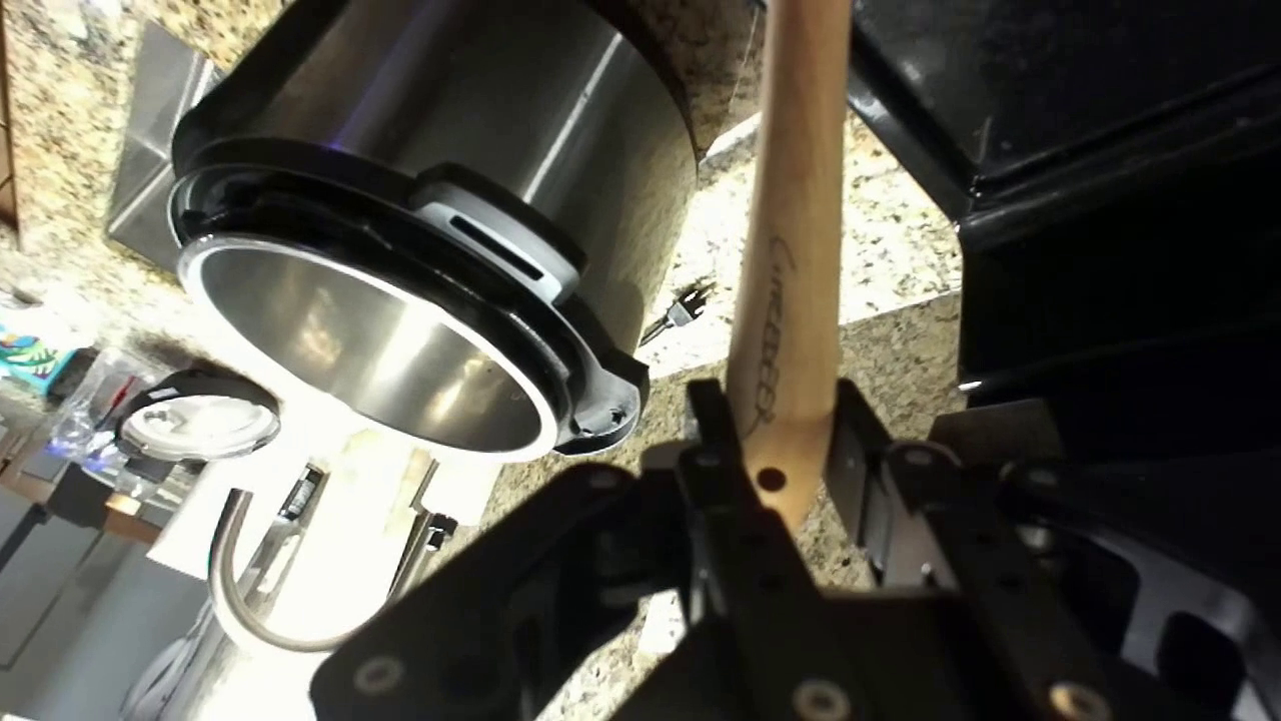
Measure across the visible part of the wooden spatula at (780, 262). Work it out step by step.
Real size ≈ 2.1 cm
Edge pixels: (743, 259), (840, 269)
Size in pixels = √((840 − 743)² + (269 − 259)²) = 98 px
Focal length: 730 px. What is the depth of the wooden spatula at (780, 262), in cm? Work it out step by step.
Distance from the camera = focal length × real size / size in pixels = 730 × 2.1 / 98 = 15.6 cm
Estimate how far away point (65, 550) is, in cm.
375.4
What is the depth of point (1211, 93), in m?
0.28
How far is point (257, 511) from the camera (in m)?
1.45
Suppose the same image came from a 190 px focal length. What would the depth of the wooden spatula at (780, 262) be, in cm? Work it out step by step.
Distance from the camera = focal length × real size / size in pixels = 190 × 2.1 / 98 = 4.1 cm
